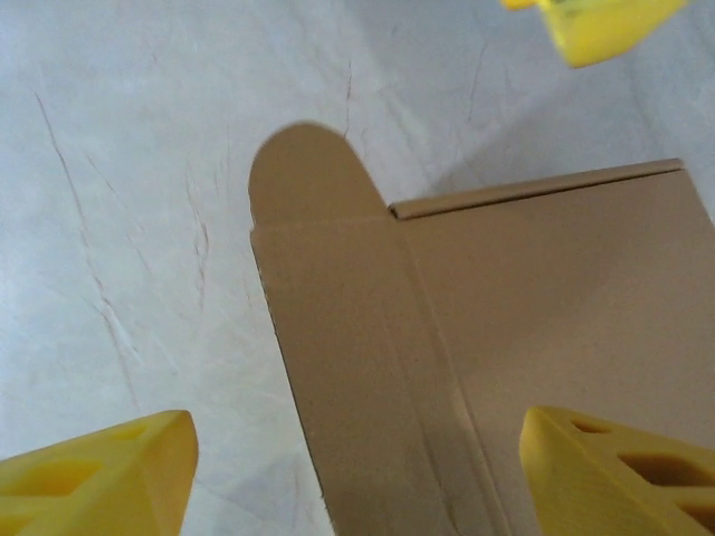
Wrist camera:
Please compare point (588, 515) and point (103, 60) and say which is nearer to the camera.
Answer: point (588, 515)
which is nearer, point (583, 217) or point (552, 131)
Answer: point (583, 217)
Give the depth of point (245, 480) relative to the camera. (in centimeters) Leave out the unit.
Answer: 14.8
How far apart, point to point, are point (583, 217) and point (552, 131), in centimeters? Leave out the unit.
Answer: 10.9
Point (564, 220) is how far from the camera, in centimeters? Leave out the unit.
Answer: 16.1
